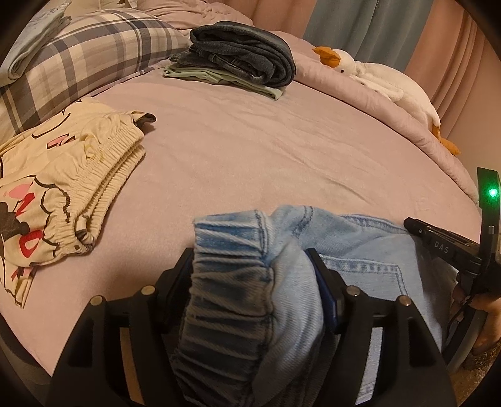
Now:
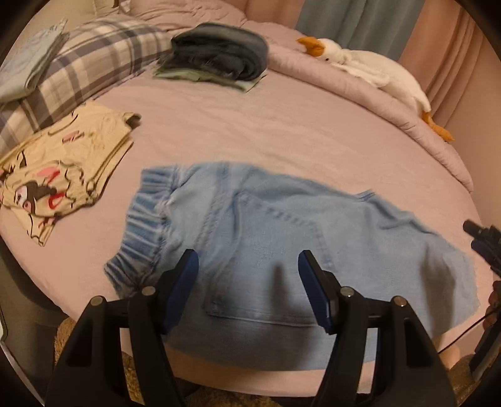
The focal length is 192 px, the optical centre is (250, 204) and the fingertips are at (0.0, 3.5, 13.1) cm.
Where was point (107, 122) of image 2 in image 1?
[108, 122]
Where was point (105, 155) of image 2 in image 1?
[104, 172]
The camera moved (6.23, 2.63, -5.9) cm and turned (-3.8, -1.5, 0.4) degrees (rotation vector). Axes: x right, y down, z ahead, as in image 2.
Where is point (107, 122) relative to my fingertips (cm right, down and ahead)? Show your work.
Same point in image 1: (108, 122)
Lens distortion: too large to triangulate
Depth ≈ 17.8 cm
Right of the camera ≈ -18.1 cm
Down from the camera ≈ -10.4 cm
Offset = (right, down, depth) - fingertips = (-18.1, -10.4, 17.8) - (0.0, 3.5, 13.1) = (-18.1, -13.9, 4.7) cm
Would the fingertips close on that exact spot? no
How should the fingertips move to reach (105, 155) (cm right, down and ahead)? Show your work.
Same point in image 1: (104, 172)
Lens distortion: too large to triangulate
Depth ≈ 17.3 cm
Right of the camera ≈ -17.0 cm
Down from the camera ≈ -5.8 cm
Offset = (right, down, depth) - fingertips = (-17.0, -5.8, 17.3) - (0.0, 3.5, 13.1) = (-17.0, -9.3, 4.2) cm
Would the fingertips close on that exact spot? no
